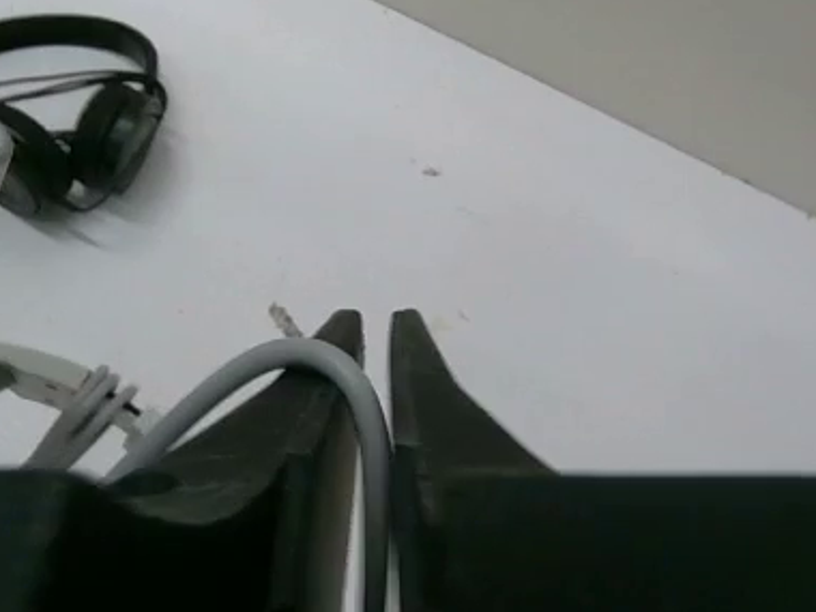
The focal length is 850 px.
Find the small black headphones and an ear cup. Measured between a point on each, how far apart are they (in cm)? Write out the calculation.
Small black headphones: pixel (99, 153), depth ≈ 49.8 cm
Ear cup: pixel (37, 179), depth ≈ 48.6 cm
Difference in the image plane ≈ 3.6 cm
Depth difference = 49.8 − 48.6 = 1.2 cm
Distance = √(difference in the image plane² + depth difference²) = √(3.6² + 1.2²) = 3.8 cm
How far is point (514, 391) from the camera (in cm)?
52.8
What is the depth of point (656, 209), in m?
0.650
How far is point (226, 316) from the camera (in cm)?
51.2
